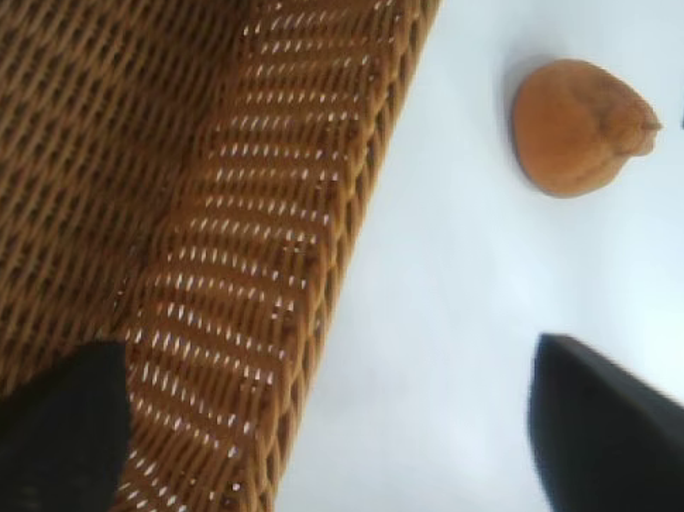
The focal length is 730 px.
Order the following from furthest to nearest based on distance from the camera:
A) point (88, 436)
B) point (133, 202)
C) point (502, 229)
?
point (502, 229), point (133, 202), point (88, 436)

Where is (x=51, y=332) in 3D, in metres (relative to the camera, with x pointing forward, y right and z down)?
(0.260, -0.103, 0.027)

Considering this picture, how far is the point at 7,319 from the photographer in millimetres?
250

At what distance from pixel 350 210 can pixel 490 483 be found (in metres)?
0.28

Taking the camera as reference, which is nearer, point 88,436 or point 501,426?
point 88,436

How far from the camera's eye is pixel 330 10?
28.0cm

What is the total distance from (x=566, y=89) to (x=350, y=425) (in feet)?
0.77

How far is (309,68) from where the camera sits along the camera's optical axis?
0.899 ft

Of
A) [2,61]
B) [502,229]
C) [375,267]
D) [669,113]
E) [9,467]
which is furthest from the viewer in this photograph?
[669,113]

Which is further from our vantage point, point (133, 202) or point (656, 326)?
point (656, 326)

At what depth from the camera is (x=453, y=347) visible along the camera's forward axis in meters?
0.42

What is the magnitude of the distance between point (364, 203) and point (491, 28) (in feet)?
0.75

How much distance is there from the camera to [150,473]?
0.24 metres

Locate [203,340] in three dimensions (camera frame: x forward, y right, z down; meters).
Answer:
(0.255, -0.048, 0.030)

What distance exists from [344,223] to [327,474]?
178mm

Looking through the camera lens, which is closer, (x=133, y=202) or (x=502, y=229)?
(x=133, y=202)

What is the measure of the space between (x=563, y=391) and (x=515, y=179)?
0.35 m

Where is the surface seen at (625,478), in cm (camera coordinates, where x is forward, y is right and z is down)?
(9.2, 3.5, 2.8)

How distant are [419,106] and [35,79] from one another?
0.675 feet

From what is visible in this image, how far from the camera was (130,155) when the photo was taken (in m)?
0.28

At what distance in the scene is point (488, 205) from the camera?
1.424 ft

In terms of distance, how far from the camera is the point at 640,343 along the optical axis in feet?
1.84

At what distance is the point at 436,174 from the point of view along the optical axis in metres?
0.40
